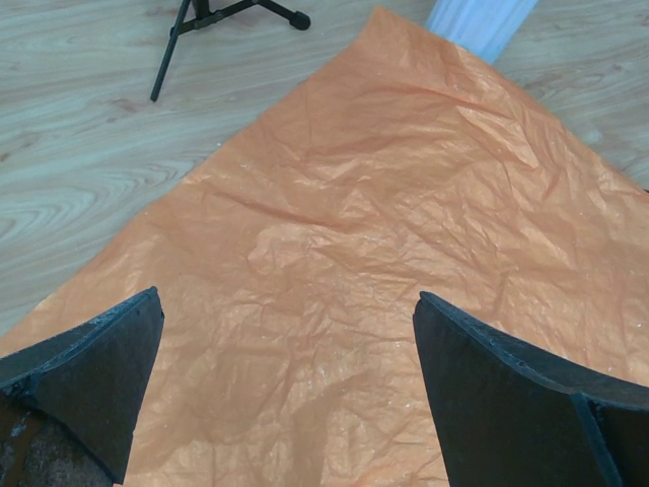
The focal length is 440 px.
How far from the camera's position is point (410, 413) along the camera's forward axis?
0.342 metres

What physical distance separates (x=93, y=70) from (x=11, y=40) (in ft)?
0.289

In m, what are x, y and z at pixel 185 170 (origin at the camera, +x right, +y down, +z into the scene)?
(-0.126, -0.065, 0.387)

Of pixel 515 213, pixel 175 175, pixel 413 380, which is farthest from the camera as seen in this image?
pixel 515 213

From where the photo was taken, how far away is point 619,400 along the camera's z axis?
2.63 inches

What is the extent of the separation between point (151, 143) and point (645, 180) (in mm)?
504

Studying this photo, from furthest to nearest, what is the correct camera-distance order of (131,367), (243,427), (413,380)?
1. (413,380)
2. (243,427)
3. (131,367)

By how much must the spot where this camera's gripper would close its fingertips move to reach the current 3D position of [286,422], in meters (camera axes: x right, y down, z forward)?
(-0.016, 0.114, 0.174)

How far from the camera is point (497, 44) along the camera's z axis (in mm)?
424

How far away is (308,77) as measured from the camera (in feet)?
1.484

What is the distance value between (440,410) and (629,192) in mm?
418

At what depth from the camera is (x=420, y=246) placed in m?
0.393

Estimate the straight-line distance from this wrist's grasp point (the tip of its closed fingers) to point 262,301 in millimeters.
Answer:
211

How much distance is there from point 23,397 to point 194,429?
27.1 centimetres

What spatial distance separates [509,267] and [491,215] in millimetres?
50

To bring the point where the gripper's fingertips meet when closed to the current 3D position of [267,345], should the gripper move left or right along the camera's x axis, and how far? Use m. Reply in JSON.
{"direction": "left", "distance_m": 0.033}

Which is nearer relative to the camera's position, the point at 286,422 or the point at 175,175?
the point at 286,422

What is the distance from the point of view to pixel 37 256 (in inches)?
13.17

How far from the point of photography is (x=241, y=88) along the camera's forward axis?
0.432 metres

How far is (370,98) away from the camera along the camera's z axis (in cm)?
44.8

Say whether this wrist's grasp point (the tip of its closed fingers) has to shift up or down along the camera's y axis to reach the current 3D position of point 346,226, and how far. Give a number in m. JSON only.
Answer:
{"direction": "up", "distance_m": 0.034}

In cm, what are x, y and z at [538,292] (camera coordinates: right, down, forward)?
(19.1, 4.4, 40.5)

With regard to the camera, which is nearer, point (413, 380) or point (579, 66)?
point (413, 380)

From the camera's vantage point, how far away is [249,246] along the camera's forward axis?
0.370 meters

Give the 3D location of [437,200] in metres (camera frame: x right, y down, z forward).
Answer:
(0.101, -0.039, 0.406)

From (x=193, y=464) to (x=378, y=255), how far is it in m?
0.219

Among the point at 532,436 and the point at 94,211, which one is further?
the point at 94,211
